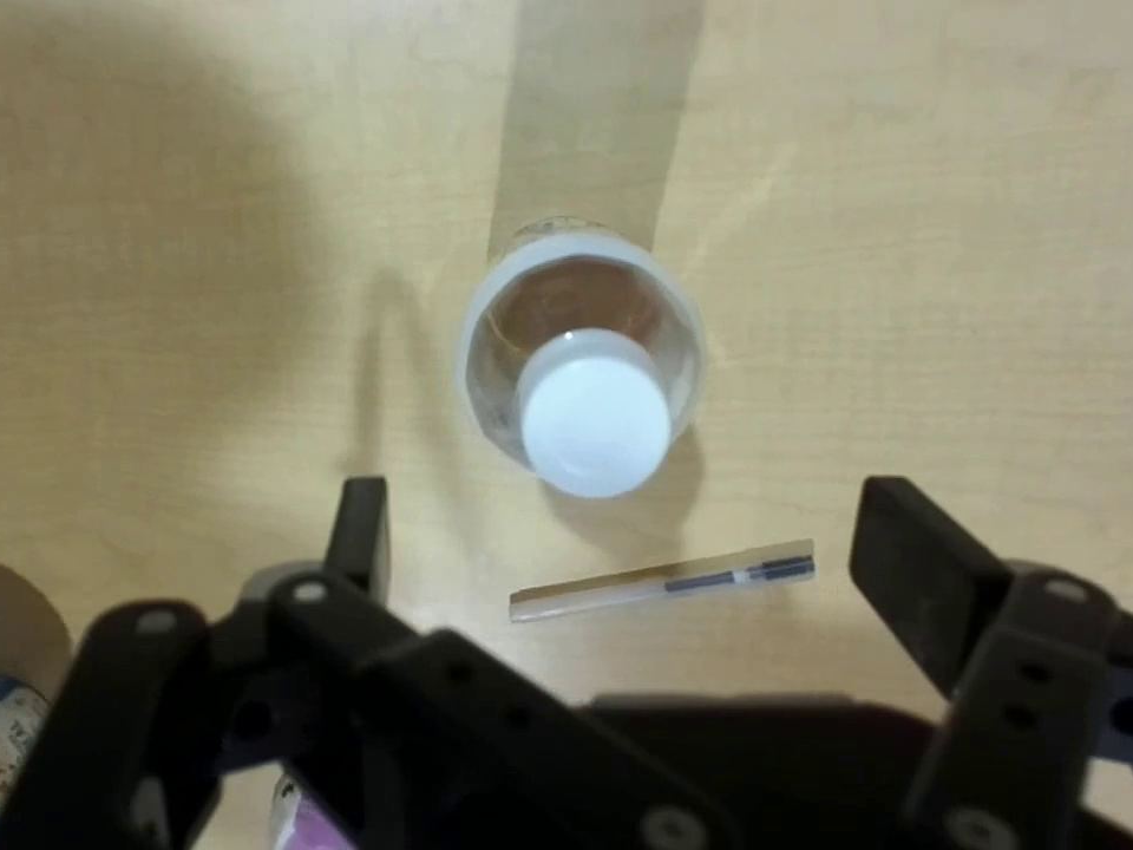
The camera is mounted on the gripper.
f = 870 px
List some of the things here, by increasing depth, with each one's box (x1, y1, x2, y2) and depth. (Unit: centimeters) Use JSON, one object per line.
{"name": "clear plastic bottle", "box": [458, 218, 706, 498], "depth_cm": 17.0}
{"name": "clear pen", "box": [509, 540, 816, 622], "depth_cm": 39.7}

